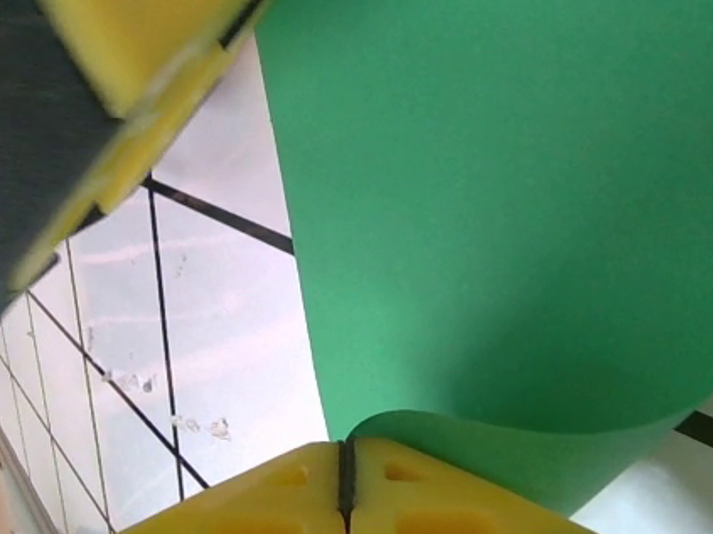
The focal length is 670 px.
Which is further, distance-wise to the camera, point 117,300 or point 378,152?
point 117,300

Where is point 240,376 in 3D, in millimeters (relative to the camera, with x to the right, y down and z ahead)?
(-32, 30, 185)

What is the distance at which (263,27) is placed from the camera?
13.5 centimetres

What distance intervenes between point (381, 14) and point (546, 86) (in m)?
0.034

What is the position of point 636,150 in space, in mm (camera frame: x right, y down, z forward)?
(35, -14, 83)

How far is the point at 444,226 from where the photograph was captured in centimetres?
11.1

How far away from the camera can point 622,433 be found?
0.298ft

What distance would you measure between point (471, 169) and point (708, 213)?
3.6 cm

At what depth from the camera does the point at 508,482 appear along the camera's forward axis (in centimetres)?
8.9

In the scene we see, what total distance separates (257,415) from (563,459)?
11.0cm

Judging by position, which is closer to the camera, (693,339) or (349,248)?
(693,339)

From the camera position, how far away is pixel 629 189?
0.278 feet

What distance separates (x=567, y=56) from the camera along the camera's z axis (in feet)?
0.284

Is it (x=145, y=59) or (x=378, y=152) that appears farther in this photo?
(x=378, y=152)

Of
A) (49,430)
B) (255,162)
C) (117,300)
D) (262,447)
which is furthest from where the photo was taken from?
(49,430)

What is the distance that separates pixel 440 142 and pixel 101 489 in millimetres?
310

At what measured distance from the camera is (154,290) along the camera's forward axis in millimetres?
221

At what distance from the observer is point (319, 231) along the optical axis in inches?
5.47

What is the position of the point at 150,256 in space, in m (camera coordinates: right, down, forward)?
(-0.068, -0.003, 0.217)

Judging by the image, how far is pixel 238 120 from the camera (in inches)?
6.08

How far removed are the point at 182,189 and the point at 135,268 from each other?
0.057m

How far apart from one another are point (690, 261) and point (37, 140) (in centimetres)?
7.6

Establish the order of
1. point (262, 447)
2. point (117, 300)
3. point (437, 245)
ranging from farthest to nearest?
1. point (117, 300)
2. point (262, 447)
3. point (437, 245)
